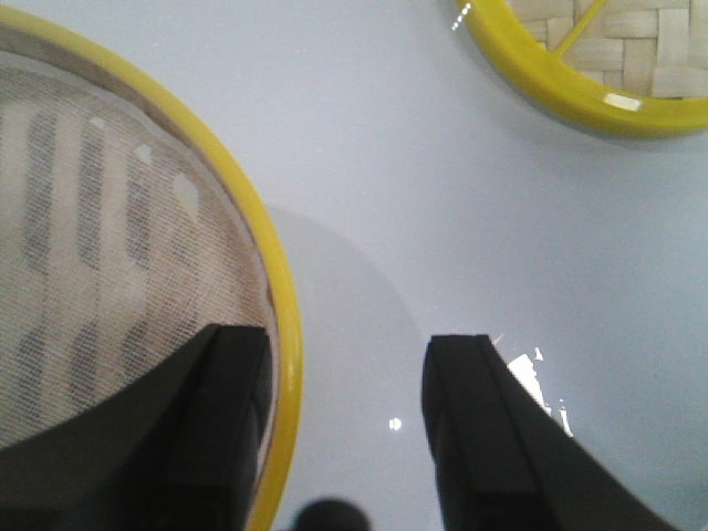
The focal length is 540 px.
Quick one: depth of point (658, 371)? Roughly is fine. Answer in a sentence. Point (658, 371) is at a depth of 27 cm.
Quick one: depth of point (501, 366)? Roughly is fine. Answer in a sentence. Point (501, 366) is at a depth of 10 cm.
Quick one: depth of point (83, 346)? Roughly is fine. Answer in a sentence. Point (83, 346) is at a depth of 17 cm.
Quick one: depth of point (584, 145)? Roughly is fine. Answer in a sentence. Point (584, 145) is at a depth of 29 cm.
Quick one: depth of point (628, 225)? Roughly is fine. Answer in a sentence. Point (628, 225) is at a depth of 28 cm.
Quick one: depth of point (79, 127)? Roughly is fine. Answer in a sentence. Point (79, 127) is at a depth of 18 cm.
